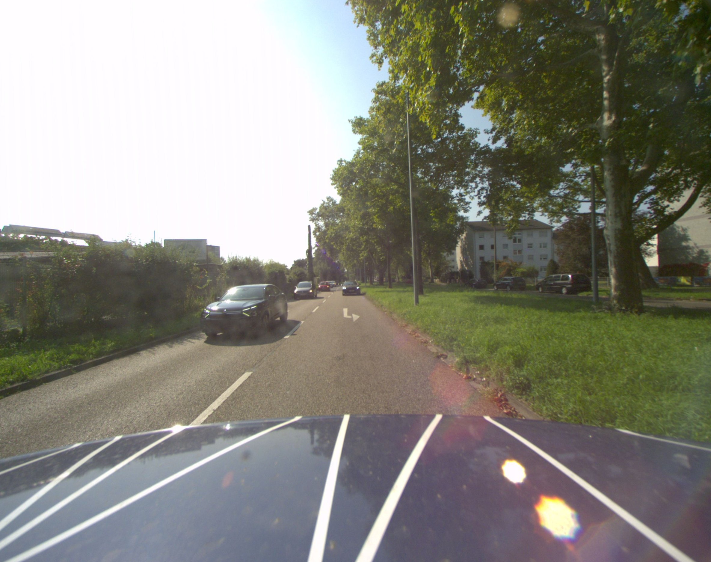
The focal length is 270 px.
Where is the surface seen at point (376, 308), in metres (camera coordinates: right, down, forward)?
(1.08, 1.45, 14.47)

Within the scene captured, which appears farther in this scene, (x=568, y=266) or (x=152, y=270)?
(x=568, y=266)

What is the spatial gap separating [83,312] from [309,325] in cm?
672

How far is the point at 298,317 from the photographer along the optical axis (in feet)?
40.7

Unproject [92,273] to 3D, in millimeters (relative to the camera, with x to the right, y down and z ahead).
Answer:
(-7850, -223, 7868)

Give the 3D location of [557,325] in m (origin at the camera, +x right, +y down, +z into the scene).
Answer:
(4.96, 1.10, 6.88)

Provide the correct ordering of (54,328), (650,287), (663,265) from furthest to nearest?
(663,265)
(650,287)
(54,328)

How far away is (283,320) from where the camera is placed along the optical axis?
10.6 metres

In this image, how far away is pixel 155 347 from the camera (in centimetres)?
724

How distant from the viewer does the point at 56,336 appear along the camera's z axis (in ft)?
22.4

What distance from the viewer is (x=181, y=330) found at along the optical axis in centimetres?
899

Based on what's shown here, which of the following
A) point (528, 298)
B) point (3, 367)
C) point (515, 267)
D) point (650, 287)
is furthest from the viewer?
point (515, 267)

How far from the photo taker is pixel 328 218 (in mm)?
46142

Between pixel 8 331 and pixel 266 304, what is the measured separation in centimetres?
588

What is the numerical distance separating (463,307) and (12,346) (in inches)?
505

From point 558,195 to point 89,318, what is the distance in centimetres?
3130

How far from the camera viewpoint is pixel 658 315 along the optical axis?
832 centimetres

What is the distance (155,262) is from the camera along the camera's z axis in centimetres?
990

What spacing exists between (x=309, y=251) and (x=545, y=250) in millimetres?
55680

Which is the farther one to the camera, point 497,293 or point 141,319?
point 497,293

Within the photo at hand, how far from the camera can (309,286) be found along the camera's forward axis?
2596 centimetres

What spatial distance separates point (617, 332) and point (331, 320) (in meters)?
8.29
